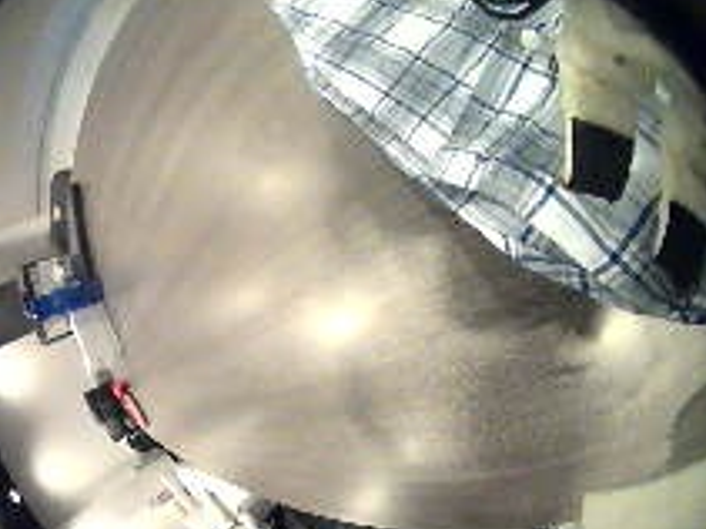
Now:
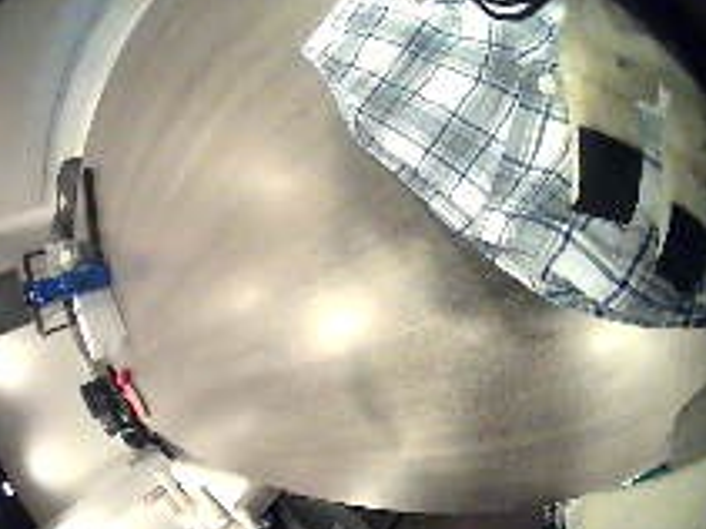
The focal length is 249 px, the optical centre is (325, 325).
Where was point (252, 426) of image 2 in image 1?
[246, 438]
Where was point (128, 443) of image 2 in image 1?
[134, 447]
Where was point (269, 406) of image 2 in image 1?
[262, 417]
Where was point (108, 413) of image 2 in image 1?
[112, 419]
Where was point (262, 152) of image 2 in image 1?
[240, 159]
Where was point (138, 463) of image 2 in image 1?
[145, 467]
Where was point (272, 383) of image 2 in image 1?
[263, 395]
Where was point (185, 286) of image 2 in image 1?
[174, 297]
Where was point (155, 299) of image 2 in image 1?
[147, 310]
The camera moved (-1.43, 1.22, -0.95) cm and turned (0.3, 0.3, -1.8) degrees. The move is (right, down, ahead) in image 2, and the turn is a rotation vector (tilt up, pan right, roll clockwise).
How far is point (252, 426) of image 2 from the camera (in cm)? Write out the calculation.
In image 1: (246, 438)
Lens distortion: too large to triangulate
Estimated depth ≈ 37.3 cm
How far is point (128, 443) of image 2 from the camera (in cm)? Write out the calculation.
In image 1: (134, 447)
Lens distortion: too large to triangulate
Estimated depth ≈ 325.2 cm
